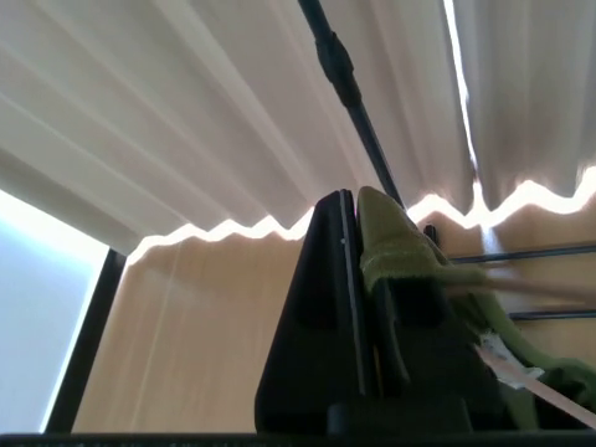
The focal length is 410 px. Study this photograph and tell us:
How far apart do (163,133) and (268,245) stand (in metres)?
0.562

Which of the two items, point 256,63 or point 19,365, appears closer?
point 256,63

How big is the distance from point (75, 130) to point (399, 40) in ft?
2.831

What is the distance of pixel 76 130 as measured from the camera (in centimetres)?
111.3

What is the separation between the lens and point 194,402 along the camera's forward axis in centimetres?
132.0

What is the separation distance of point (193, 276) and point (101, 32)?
944 mm

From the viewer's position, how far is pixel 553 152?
0.935 m

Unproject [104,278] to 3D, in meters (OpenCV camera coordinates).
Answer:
(-0.773, 0.222, 1.684)

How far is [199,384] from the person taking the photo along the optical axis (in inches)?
52.96

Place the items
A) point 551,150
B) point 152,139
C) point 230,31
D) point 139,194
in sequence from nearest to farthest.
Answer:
point 230,31, point 551,150, point 152,139, point 139,194

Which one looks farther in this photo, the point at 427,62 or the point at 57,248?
the point at 57,248

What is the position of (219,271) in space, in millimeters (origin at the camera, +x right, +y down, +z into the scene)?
(-288, 175, 1521)

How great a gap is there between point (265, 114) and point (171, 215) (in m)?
0.729

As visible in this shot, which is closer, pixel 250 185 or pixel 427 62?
pixel 427 62

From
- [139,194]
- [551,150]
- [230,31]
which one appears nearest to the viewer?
[230,31]

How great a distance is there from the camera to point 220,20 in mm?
744

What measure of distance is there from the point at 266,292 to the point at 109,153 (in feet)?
2.097

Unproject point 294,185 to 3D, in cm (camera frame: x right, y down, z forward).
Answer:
(-0.9, -11.8, 126.7)

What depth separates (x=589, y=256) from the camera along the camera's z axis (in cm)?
99.5

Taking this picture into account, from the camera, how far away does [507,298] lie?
3.395 ft

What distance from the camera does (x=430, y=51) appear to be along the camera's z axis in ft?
2.424

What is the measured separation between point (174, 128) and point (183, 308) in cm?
73.8

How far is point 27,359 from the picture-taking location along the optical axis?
1442mm
